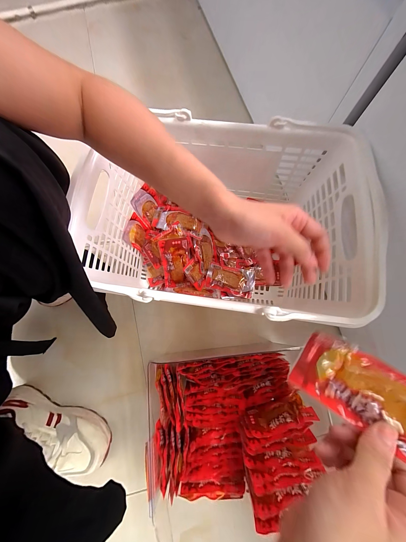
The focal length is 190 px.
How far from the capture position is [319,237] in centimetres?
20.2

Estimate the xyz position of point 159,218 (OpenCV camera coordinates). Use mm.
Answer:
(-103, -124, 455)

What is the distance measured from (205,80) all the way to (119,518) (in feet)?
3.92

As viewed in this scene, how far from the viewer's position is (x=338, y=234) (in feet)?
1.06

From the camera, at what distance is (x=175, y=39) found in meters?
0.69

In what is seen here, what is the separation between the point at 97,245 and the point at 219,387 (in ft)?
1.13

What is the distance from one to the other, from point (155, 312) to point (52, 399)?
0.945 ft

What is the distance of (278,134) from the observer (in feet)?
1.04

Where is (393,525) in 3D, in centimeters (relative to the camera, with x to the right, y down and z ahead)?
(11.8, 15.7, 11.8)

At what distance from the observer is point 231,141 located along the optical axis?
1.106 feet

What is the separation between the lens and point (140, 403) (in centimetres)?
41.7

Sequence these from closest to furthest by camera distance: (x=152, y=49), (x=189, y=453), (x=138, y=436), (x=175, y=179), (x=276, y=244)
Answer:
(x=276, y=244), (x=175, y=179), (x=189, y=453), (x=138, y=436), (x=152, y=49)

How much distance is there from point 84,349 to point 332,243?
56.4 centimetres

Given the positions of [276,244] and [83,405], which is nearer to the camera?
[276,244]

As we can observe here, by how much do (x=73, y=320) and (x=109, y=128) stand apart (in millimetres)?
428

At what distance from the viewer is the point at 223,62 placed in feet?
2.32

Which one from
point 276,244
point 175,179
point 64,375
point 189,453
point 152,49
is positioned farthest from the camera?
point 152,49

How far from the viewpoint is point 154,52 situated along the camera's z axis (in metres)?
0.82

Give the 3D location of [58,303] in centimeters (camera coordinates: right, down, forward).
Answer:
(-35.6, 8.1, 47.0)

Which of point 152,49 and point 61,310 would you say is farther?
point 152,49

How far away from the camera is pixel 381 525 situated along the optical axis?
4.52 inches

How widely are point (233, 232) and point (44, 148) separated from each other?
209 millimetres

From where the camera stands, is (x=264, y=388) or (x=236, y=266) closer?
(x=264, y=388)
